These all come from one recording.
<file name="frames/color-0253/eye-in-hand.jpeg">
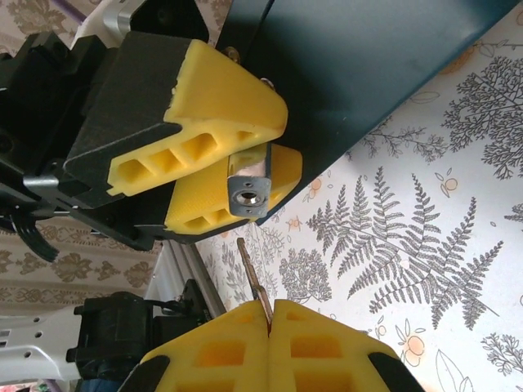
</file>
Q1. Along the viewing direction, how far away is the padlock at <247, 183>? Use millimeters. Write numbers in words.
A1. One hundred thirteen millimetres.

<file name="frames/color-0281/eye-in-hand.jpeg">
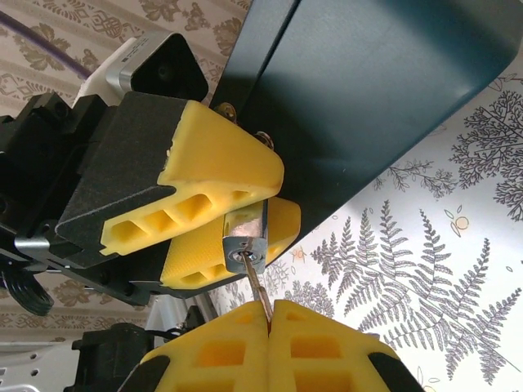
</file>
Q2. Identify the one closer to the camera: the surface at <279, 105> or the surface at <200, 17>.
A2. The surface at <279, 105>.

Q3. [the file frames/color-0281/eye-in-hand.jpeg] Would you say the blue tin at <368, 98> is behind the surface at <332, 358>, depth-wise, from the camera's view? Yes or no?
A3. Yes.

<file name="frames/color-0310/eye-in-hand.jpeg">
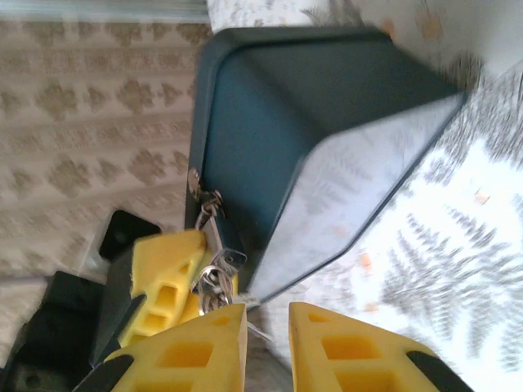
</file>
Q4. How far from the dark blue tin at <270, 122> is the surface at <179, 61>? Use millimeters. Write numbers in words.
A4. Six hundred sixteen millimetres.

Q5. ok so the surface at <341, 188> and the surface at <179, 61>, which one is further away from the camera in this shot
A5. The surface at <179, 61>.

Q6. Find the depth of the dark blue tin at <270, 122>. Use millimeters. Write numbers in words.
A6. One hundred twenty-two millimetres.

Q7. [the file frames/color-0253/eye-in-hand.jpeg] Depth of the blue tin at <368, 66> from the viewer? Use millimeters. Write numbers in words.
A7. One hundred millimetres.

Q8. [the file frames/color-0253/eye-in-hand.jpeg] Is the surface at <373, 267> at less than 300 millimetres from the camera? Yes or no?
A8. Yes.

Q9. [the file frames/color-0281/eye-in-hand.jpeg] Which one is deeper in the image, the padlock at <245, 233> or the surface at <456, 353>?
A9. The surface at <456, 353>.

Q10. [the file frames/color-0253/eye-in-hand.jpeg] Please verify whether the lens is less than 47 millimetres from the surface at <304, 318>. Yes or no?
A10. No.

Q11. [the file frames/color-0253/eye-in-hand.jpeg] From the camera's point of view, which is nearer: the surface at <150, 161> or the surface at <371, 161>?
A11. The surface at <150, 161>.

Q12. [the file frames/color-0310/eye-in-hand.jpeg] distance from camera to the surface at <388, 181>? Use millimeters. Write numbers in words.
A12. One hundred ninety-six millimetres.

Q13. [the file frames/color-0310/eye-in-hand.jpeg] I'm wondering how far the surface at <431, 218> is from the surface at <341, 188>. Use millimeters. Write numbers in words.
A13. Ninety-three millimetres.

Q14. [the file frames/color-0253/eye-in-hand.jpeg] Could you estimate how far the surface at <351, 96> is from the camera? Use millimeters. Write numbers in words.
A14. One hundred eight millimetres.

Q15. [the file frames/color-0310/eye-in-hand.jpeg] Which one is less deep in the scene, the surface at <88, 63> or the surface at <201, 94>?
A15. The surface at <201, 94>.

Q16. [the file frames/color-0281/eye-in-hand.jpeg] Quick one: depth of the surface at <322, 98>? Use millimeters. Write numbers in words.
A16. One hundred three millimetres.

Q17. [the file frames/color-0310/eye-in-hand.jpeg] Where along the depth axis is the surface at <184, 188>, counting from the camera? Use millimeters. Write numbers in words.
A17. Six hundred thirty-two millimetres.

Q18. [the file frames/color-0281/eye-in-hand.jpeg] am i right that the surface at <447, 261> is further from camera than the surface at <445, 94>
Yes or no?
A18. Yes.

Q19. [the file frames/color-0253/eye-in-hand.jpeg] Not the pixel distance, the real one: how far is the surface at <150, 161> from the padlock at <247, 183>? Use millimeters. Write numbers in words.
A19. Thirty-three millimetres.

